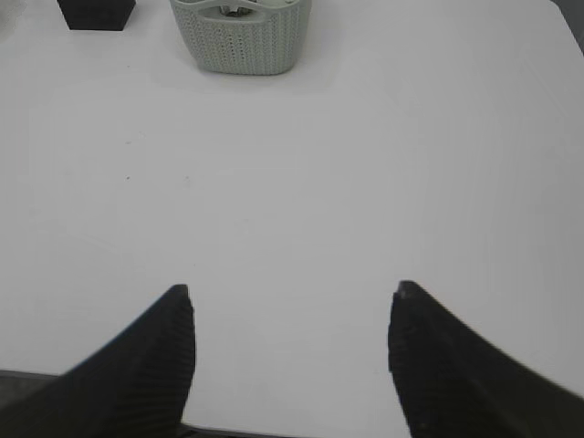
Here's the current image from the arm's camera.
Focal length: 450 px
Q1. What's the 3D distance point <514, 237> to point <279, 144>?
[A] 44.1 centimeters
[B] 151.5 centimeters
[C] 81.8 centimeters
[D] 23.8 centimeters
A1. [D]

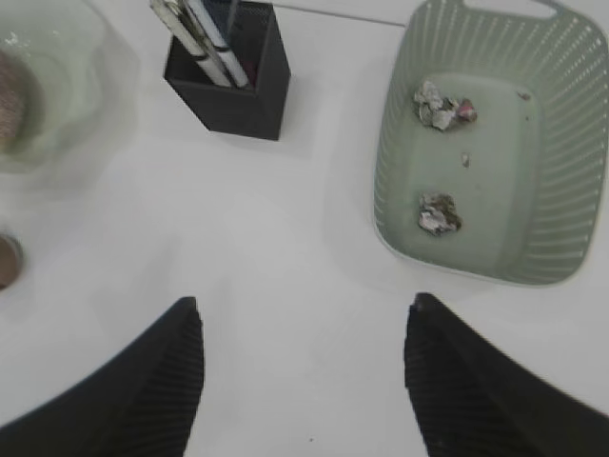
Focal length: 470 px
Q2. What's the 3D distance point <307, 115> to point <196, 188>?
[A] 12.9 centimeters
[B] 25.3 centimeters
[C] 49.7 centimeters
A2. [A]

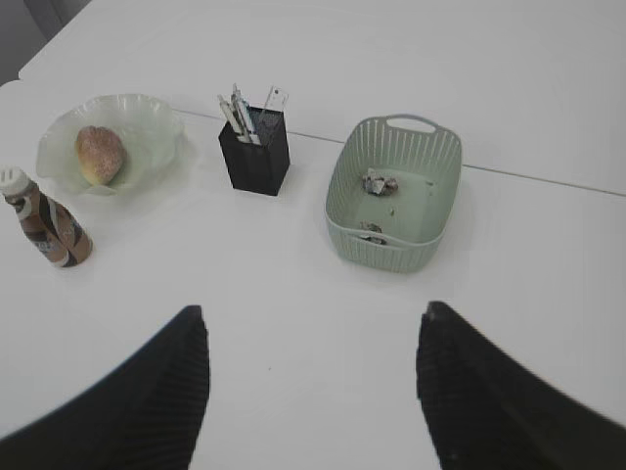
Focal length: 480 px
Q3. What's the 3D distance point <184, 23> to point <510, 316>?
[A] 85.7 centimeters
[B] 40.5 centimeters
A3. [A]

